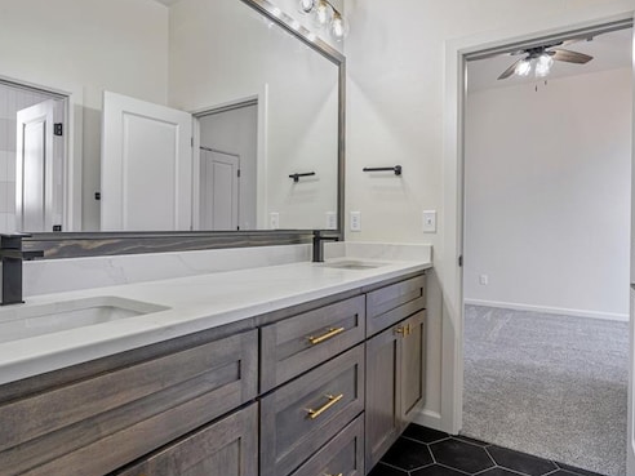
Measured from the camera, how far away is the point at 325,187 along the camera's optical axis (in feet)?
8.13

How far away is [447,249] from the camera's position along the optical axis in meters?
2.23

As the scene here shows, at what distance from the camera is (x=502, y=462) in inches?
77.5

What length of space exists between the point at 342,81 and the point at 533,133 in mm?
3497

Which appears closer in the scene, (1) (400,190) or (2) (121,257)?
(2) (121,257)

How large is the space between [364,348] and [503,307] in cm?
423

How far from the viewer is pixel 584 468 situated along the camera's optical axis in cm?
194

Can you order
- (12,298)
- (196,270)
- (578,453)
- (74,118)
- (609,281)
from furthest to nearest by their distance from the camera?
(609,281) → (578,453) → (196,270) → (74,118) → (12,298)

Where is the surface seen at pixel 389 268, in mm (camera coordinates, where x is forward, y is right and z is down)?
(1866, 312, 136)

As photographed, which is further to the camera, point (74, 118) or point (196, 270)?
point (196, 270)

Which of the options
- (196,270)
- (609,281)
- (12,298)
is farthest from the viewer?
(609,281)

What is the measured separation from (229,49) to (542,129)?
14.4 ft

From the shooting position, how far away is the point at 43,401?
0.63 metres

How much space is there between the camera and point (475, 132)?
542 centimetres

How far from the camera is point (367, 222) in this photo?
2495 mm

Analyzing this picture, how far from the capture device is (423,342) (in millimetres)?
2270

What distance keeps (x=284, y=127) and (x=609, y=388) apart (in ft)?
8.75

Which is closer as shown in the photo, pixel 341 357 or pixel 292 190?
pixel 341 357

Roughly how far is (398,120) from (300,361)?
1602mm

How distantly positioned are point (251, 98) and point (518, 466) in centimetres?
209

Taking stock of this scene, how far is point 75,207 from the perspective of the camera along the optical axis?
4.18 ft

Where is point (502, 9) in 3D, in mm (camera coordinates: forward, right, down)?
(2113, 915, -1133)

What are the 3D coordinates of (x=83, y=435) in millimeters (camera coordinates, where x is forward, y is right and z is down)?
(690, -392, 330)
